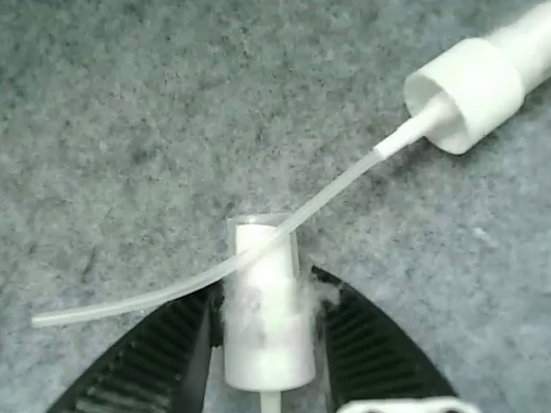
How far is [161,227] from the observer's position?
131mm

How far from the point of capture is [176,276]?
0.13 metres

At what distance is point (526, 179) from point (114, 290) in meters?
0.12

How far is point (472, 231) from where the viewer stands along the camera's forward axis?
130mm

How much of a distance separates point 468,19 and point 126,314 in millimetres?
126

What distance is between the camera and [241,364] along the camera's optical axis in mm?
109

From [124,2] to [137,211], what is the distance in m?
0.06

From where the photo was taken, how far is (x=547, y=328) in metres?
0.13

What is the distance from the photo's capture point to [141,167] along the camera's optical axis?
0.13m

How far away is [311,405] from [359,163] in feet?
0.22

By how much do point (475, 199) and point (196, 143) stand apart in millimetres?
79

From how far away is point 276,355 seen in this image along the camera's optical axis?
10.7cm

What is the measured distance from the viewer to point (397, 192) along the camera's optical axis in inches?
5.15

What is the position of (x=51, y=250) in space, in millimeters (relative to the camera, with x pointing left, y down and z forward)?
(64, 13, 131)

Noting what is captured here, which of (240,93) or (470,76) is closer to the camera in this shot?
(470,76)

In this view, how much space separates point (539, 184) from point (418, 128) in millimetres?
41

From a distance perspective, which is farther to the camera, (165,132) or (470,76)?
(165,132)

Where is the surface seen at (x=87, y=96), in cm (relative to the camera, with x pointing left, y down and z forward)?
(5.4, -3.2, 13.2)

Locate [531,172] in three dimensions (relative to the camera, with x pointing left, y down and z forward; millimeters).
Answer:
(-70, -9, 131)

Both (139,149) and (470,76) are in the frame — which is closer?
(470,76)

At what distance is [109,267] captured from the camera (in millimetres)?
130
